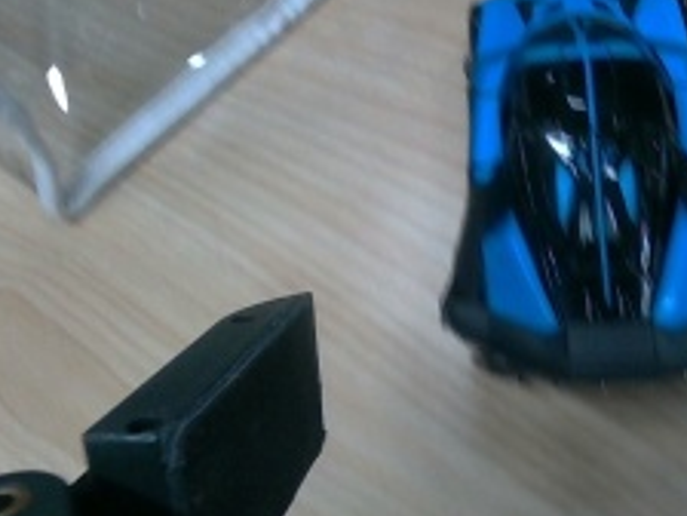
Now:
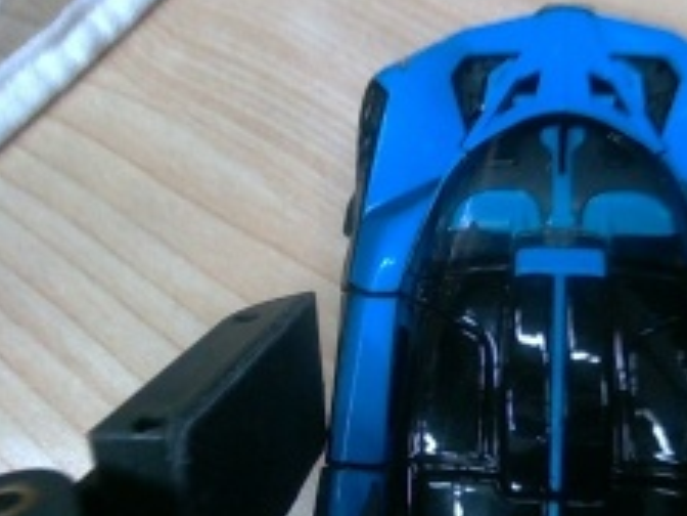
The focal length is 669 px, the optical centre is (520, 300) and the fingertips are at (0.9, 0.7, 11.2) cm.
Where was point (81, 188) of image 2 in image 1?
[284, 96]
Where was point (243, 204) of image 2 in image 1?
[386, 96]
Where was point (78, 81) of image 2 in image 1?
[275, 43]
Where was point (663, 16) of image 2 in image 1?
out of view
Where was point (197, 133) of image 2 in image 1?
[353, 64]
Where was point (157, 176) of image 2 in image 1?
[331, 86]
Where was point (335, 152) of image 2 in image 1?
[438, 66]
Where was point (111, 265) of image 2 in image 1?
[309, 131]
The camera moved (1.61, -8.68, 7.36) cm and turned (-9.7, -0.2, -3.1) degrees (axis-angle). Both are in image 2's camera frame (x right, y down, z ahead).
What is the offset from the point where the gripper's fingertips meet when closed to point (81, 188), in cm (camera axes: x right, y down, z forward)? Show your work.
Match in image 1: (284, 96)
Lens distortion: small
Corrected for the turn = (284, 96) rotated by (9.7, 0.2, 3.1) degrees = (285, -49)
Shift in y = -49 - 188 = -237 px
Pixels from centre = -49 - 300 = -349 px
Depth = (focal length * move down - pixels from centre * move ahead) / shift = (669 * (-8.68) - (-349) * 7.36) / (-237) = (-5806.92 - (-2568.64)) / (-237) = -3238.28 / (-237) = 13.7 cm
Right of the camera = (x - centre x) * depth / focal length = (81 - 520) * 13.7 / 669 = -9.0 cm
Down from the camera = (y - centre y) * depth / focal length = (188 - 300) * 13.7 / 669 = -2.3 cm
From the fingertips = (right, down, depth) - fingertips = (-9.0, -2.3, 13.7) - (0.9, 0.7, 11.2) = (-9.9, -3.0, 2.5) cm
If I closed now, would that point be between the fingertips? no
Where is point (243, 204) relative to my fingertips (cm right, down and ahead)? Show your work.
Match in image 1: (386, 96)
Lens distortion: small
Corrected for the turn = (386, 96) rotated by (9.7, 0.2, 3.1) degrees = (394, -43)
Shift in y = -43 - 204 = -247 px
Pixels from centre = -43 - 300 = -343 px
Depth = (focal length * move down - pixels from centre * move ahead) / shift = (669 * (-8.68) - (-343) * 7.36) / (-247) = (-5806.92 - (-2524.48)) / (-247) = -3282.44 / (-247) = 13.3 cm
Right of the camera = (x - centre x) * depth / focal length = (243 - 520) * 13.3 / 669 = -5.5 cm
Down from the camera = (y - centre y) * depth / focal length = (204 - 300) * 13.3 / 669 = -1.9 cm
From the fingertips = (right, down, depth) - fingertips = (-5.5, -1.9, 13.3) - (0.9, 0.7, 11.2) = (-6.4, -2.6, 2.1) cm
If I closed now, would that point be between the fingertips? no
